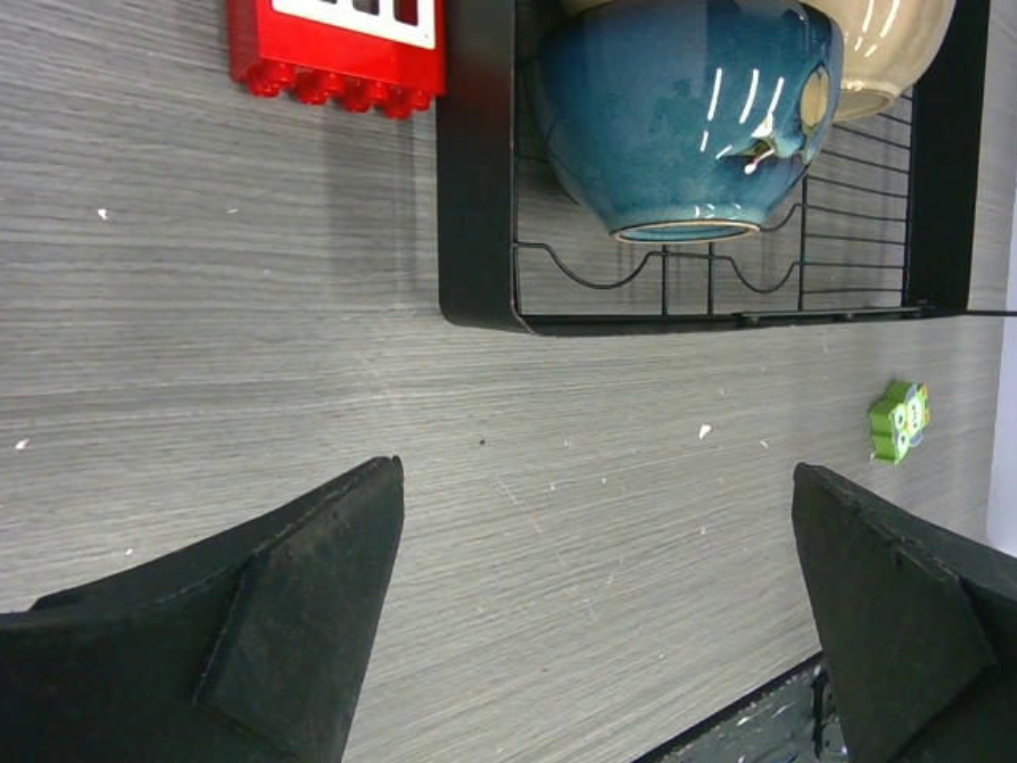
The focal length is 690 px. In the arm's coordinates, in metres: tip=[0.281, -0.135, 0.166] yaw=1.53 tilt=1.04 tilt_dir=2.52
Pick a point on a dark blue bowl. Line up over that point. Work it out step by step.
Dark blue bowl: pixel (684, 86)
Going straight down, the gripper lands at: (324, 412)
Gap right in the image ≈ 0.074 m
Gap up in the image ≈ 0.109 m
Image right, in the arm's axes = (cos(yaw), sin(yaw)) = (cos(1.53), sin(1.53)) = (0.041, 0.999)
Image up, in the arm's axes = (-sin(yaw), cos(yaw)) = (-0.999, 0.041)
Move = gap right · image right + gap up · image up = 0.074 · (0.041, 0.999) + 0.109 · (-0.999, 0.041) = (-0.106, 0.078) m
Goal = tip + move = (0.281, -0.135) + (-0.106, 0.078) = (0.175, -0.057) m
Length of the move = √((-0.106)² + 0.078²) = 0.132 m
Lined up to begin with (within 0.02 m)? 0.132 ≥ 0.02, so no
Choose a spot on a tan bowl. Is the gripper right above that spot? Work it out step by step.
Tan bowl: pixel (895, 43)
Going straight down, the gripper lands at: (324, 412)
Gap right in the image ≈ 0.222 m
Gap up in the image ≈ 0.165 m
Image right, in the arm's axes = (cos(yaw), sin(yaw)) = (cos(1.53), sin(1.53)) = (0.041, 0.999)
Image up, in the arm's axes = (-sin(yaw), cos(yaw)) = (-0.999, 0.041)
Move = gap right · image right + gap up · image up = 0.222 · (0.041, 0.999) + 0.165 · (-0.999, 0.041) = (-0.156, 0.229) m
Goal = tip + move = (0.281, -0.135) + (-0.156, 0.229) = (0.125, 0.094) m
Length of the move = √((-0.156)² + 0.229²) = 0.277 m
Lined up (within 0.02 m)? 0.277 ≥ 0.02, so no
